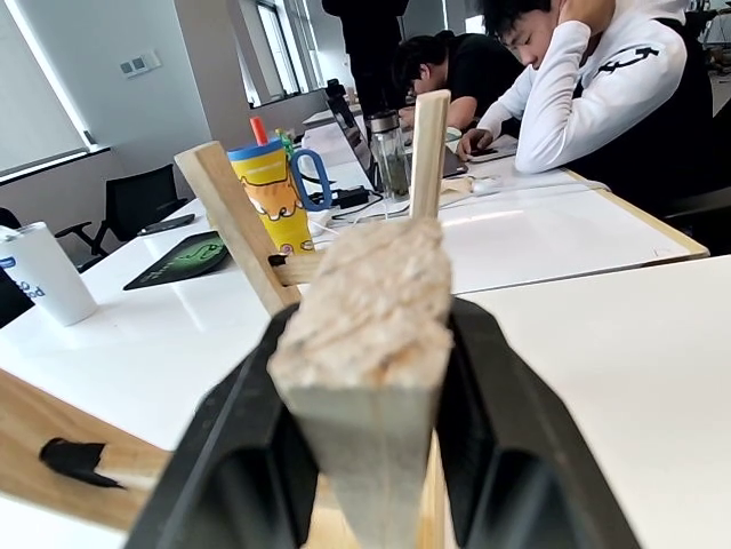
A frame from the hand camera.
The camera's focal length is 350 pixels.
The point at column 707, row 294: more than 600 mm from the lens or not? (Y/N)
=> N
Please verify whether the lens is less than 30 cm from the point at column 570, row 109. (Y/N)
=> N
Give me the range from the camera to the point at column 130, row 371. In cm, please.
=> The camera is 44.8 cm from the point at column 130, row 371.
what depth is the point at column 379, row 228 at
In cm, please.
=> Looks like 8.3 cm.
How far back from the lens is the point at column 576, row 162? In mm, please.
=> 712 mm from the camera.
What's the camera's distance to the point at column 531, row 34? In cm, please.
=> Its depth is about 73.1 cm.
